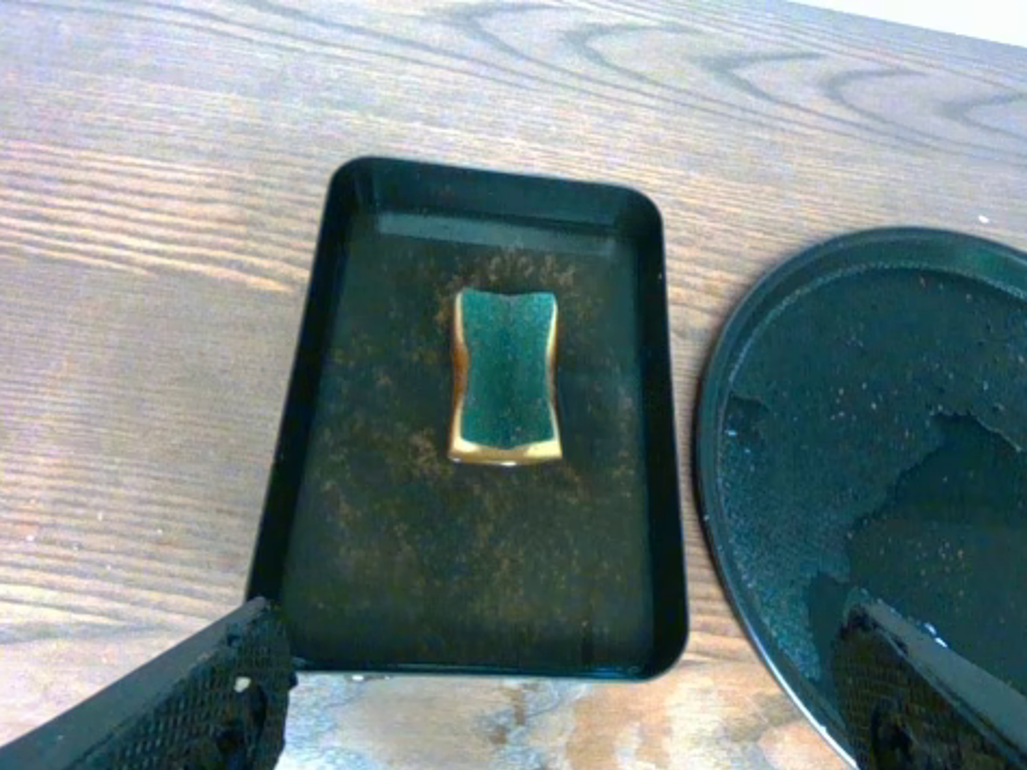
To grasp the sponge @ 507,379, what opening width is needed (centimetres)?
Around 5.2 cm, I'd say.
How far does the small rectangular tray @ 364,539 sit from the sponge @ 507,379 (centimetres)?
Approximately 10.4 cm.
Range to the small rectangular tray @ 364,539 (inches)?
It's 13.2 in away.
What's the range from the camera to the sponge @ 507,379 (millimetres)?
About 357 mm.
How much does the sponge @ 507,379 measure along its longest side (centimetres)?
It's 9.2 cm long.
